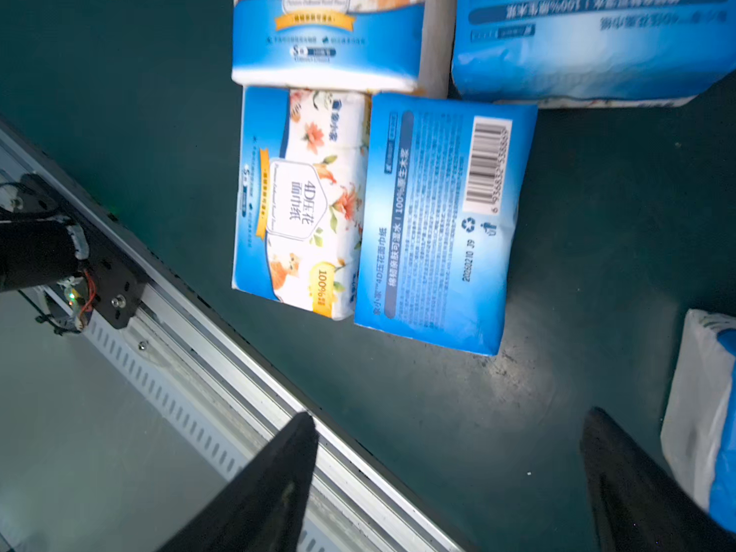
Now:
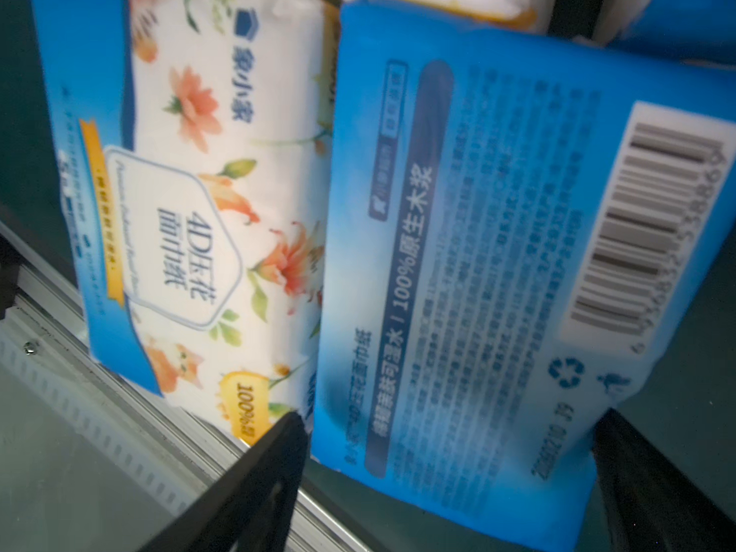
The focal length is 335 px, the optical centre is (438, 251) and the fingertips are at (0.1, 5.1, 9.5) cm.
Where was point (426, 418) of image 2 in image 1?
[413, 268]
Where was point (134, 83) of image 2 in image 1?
[288, 130]
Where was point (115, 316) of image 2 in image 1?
[257, 246]
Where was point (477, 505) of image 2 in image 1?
[442, 315]
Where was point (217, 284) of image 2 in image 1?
[315, 215]
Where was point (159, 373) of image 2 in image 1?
[275, 278]
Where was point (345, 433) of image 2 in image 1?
[374, 292]
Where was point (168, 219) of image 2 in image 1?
[295, 186]
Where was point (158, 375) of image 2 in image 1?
[274, 279]
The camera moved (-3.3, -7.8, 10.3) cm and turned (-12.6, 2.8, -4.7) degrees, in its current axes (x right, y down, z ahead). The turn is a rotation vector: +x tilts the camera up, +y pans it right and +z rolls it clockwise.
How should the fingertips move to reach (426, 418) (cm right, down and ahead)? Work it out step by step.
Same point in image 1: (413, 268)
Lens distortion: small
With the camera's turn undone = (413, 268) rotated by (12.6, -2.8, 4.7) degrees = (398, 191)
Disparity in y = 191 - 418 = -227 px
Pixels from centre = 191 - 251 = -60 px
Depth = (focal length · move down - pixels from centre · move ahead) / disparity = (335 · (-7.8) - (-60) · 10.3) / (-227) = (-2613 - (-618)) / (-227) = -1995 / (-227) = 8.8 cm
Right of the camera ≈ -0.3 cm
Down from the camera ≈ 4.1 cm
Offset = (right, down, depth) - fingertips = (-0.3, 4.1, 8.8) - (0.1, 5.1, 9.5) = (-0.4, -1.0, -0.7) cm
If I closed now, would that point be between the fingertips? maybe
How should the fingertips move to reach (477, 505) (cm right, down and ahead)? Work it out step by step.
Same point in image 1: (442, 315)
Lens distortion: small
With the camera's turn undone = (442, 315) rotated by (12.6, -2.8, 4.7) degrees = (423, 240)
Disparity in y = 240 - 505 = -265 px
Pixels from centre = 240 - 251 = -11 px
Depth = (focal length · move down - pixels from centre · move ahead) / disparity = (335 · (-7.8) - (-11) · 10.3) / (-265) = (-2613 - (-113.3)) / (-265) = -2499.7 / (-265) = 9.4 cm
Right of the camera ≈ 1.1 cm
Down from the camera ≈ 6.7 cm
Offset = (right, down, depth) - fingertips = (1.1, 6.7, 9.4) - (0.1, 5.1, 9.5) = (1.0, 1.6, -0.1) cm
If I closed now, would that point be between the fingertips? maybe
